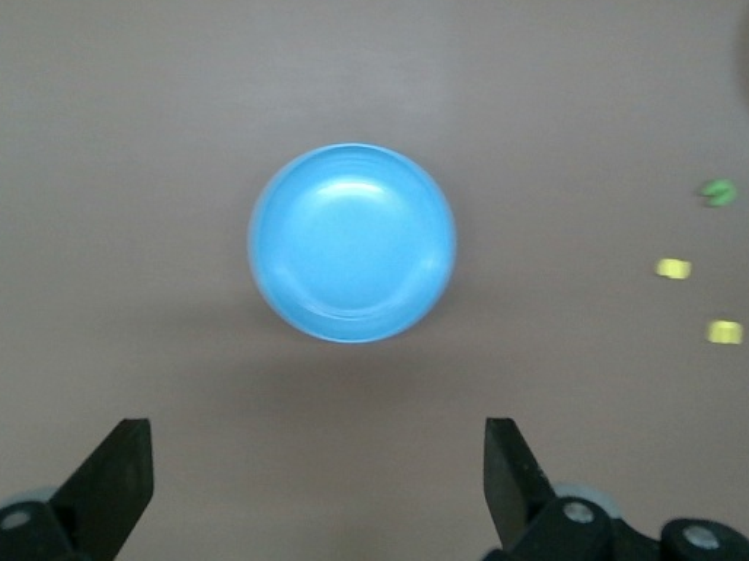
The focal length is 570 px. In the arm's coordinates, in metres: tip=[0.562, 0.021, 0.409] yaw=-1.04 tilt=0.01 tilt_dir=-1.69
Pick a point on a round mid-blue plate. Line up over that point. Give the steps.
Round mid-blue plate: pixel (353, 226)
Spot straight below the gripper: (342, 240)
Gap right in the picture ≈ 0.012 m
Gap up in the picture ≈ 0.014 m
Picture right, in the arm's axes = (cos(yaw), sin(yaw)) = (cos(-1.04), sin(-1.04)) = (0.506, -0.862)
Picture up, in the arm's axes = (-sin(yaw), cos(yaw)) = (0.862, 0.506)
Move = gap right * picture right + gap up * picture up = 0.012 * (0.506, -0.862) + 0.014 * (0.862, 0.506) = (0.018, -0.003) m
New position = tip + move = (0.562, 0.021) + (0.018, -0.003) = (0.580, 0.018) m
Length of the move = sqrt(0.018^2 + (-0.003)^2) = 0.018 m
Already lined up (within 0.02 m)? 0.018 < 0.02, so yes
